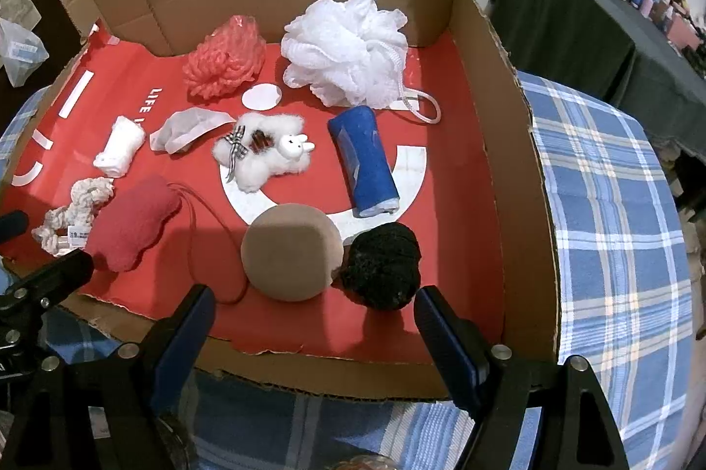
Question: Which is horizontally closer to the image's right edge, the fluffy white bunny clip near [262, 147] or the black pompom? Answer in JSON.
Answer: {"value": "the black pompom"}

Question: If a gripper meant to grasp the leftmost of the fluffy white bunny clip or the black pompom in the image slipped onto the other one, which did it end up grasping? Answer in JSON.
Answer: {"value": "the black pompom"}

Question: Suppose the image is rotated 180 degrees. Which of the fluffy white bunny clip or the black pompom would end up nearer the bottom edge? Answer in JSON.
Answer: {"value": "the fluffy white bunny clip"}

